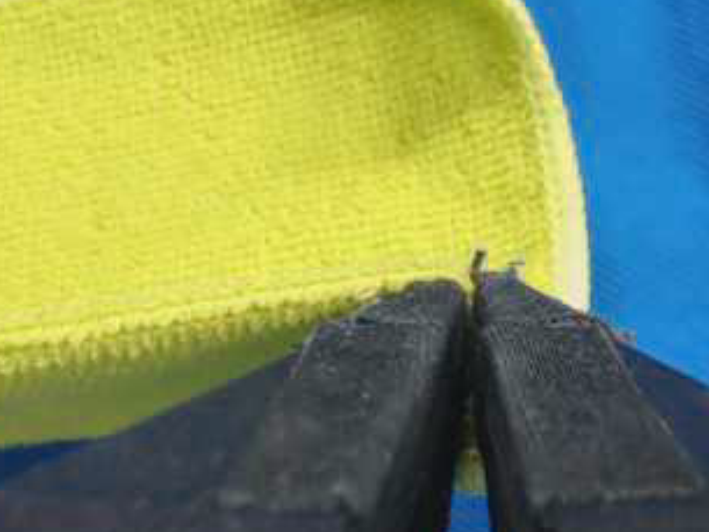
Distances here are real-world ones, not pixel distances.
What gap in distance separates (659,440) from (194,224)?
88 mm

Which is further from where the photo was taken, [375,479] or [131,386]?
[131,386]

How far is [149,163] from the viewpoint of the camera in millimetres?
182

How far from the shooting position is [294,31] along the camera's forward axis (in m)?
0.181

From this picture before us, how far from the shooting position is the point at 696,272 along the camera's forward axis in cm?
19.7

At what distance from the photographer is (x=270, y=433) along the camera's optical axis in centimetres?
10.4

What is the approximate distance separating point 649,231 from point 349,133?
0.047m

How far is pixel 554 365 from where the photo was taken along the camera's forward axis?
123 millimetres

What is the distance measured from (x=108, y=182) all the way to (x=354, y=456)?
9.1cm

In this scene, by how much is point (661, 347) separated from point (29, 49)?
9.0 cm

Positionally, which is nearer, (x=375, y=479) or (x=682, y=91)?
(x=375, y=479)

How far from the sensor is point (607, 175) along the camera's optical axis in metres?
0.202

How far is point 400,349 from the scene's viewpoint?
12.7 centimetres

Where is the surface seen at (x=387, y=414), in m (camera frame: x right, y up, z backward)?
(0.002, -0.011, -0.110)

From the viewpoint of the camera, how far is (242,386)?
11.6cm

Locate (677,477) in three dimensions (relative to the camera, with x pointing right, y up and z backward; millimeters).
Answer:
(21, -14, -97)

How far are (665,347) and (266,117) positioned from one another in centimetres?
6.2

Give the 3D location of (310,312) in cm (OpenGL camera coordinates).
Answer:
(-0.5, -0.5, -15.4)

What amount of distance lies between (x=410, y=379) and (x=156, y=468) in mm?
28

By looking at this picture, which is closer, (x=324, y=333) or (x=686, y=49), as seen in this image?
(x=324, y=333)

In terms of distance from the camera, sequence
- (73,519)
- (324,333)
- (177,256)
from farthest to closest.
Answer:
(177,256)
(324,333)
(73,519)

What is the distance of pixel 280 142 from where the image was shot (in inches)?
7.08

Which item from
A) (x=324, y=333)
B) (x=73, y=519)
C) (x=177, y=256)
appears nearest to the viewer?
(x=73, y=519)
